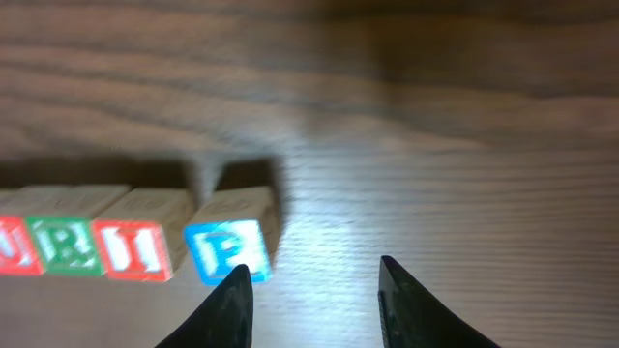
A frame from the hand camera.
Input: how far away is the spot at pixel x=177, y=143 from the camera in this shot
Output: 14.3cm
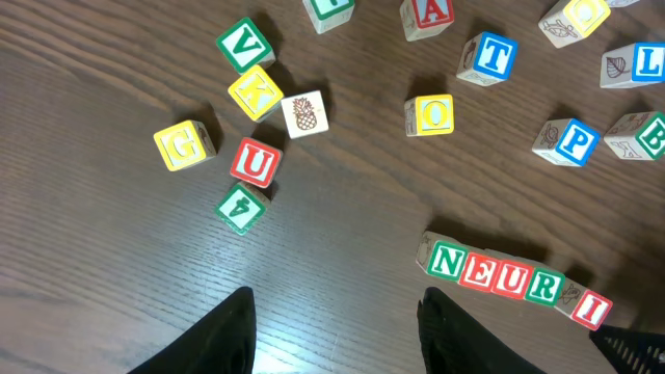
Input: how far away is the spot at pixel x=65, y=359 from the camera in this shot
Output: 29.0cm
